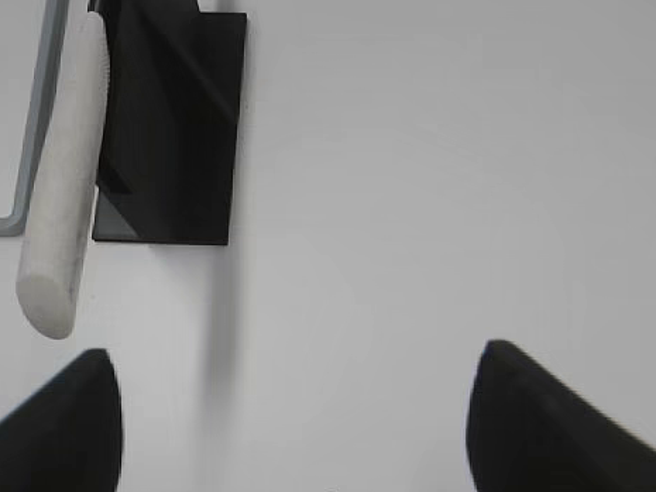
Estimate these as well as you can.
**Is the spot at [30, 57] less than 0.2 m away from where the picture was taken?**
no

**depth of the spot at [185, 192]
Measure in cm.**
39.6 cm or so.

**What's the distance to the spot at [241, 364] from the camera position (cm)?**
Close to 37.0 cm.

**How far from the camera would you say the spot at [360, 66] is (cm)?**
Close to 42.5 cm.

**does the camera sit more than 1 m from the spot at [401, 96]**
no

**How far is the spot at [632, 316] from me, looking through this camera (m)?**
The spot at [632, 316] sits about 0.375 m away.

